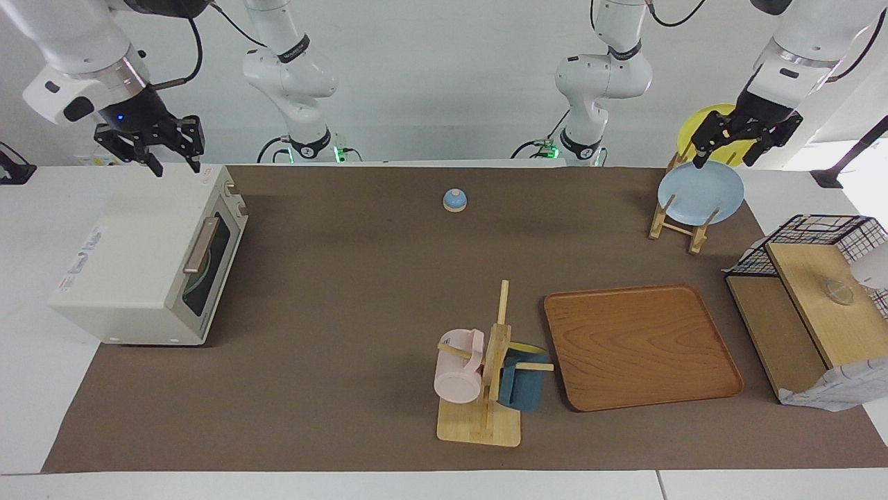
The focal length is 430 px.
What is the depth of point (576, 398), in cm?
85.8
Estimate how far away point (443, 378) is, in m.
0.685
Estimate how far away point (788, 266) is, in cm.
87.6
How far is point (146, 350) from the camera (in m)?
0.902
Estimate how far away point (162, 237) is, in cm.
82.9
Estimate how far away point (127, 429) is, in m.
0.818
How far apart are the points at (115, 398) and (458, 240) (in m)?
0.800
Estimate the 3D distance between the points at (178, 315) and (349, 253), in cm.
39.1
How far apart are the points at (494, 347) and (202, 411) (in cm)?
62.5
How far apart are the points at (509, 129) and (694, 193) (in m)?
1.008
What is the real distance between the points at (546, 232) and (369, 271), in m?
0.464
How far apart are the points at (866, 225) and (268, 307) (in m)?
1.268
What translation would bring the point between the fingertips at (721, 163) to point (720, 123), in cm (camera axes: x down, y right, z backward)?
-4.2, -6.1, 9.2
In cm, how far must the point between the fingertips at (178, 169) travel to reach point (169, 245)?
19.3
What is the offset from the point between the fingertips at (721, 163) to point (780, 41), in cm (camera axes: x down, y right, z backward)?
-12.3, -4.0, 18.1
